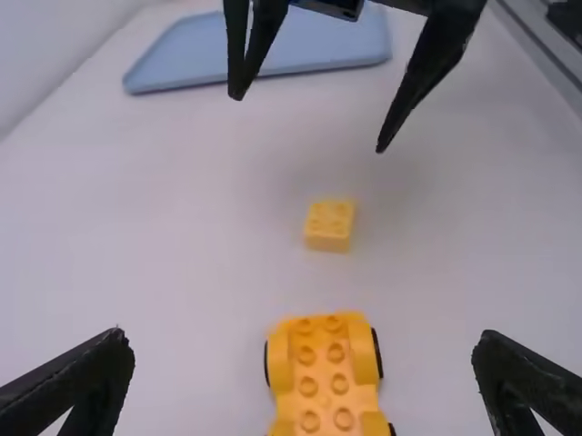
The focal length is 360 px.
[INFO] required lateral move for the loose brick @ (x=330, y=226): Right.
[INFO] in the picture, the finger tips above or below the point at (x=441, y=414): Above.
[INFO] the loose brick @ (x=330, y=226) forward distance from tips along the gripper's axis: 15.0 centimeters.
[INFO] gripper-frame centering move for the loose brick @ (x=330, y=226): Right 2.1 centimeters / down 3.9 centimeters.
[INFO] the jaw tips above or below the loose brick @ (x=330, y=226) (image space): Below.
